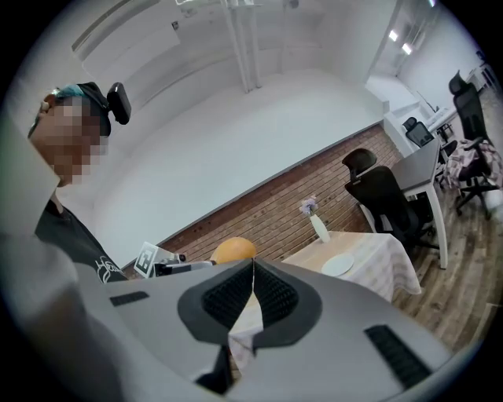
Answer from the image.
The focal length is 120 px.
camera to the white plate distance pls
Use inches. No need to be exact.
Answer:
16 inches
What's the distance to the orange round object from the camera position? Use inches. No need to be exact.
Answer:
7 inches
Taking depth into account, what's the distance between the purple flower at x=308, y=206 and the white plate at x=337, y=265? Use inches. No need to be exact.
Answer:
17 inches
